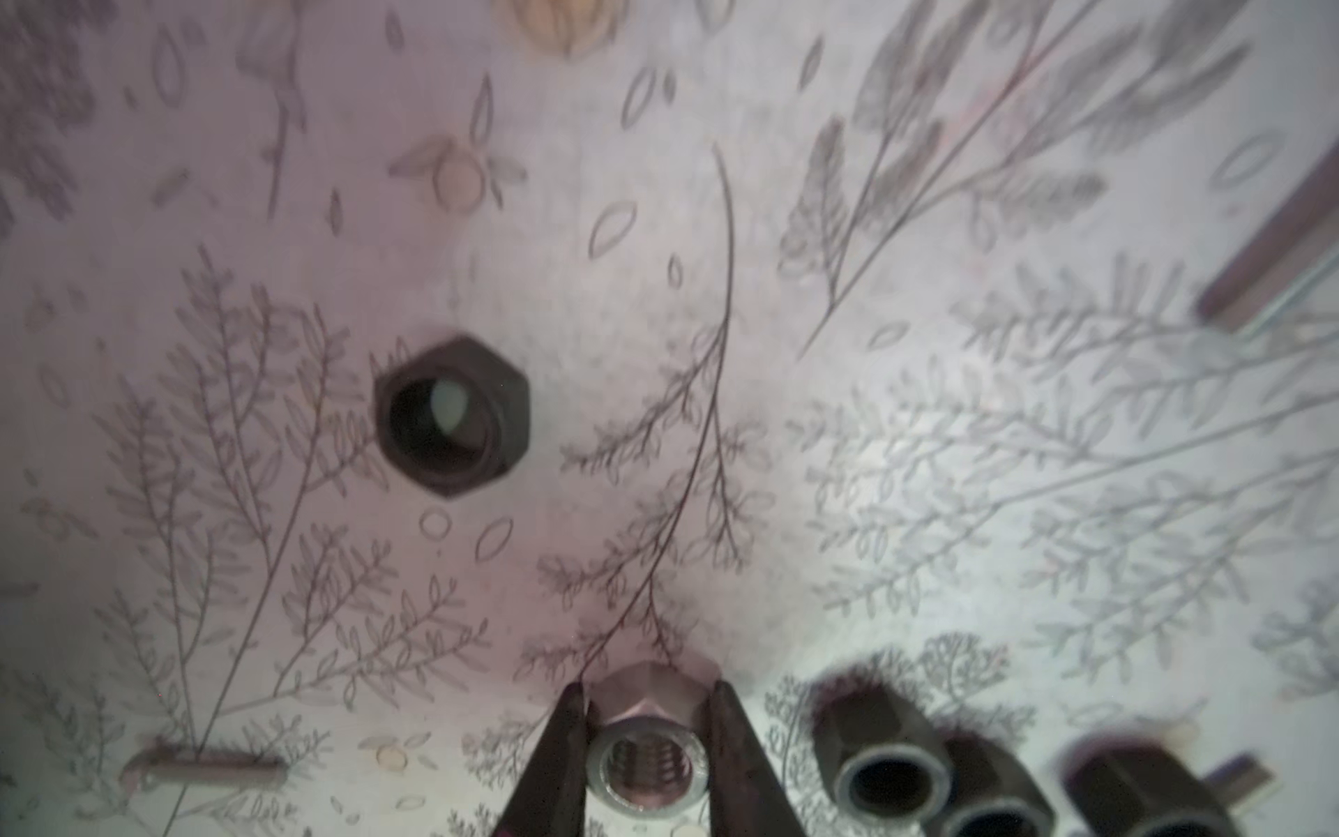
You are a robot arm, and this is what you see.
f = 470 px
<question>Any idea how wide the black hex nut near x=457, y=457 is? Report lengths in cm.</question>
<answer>2.4 centimetres</answer>
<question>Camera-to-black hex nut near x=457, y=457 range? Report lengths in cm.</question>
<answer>7.4 centimetres</answer>
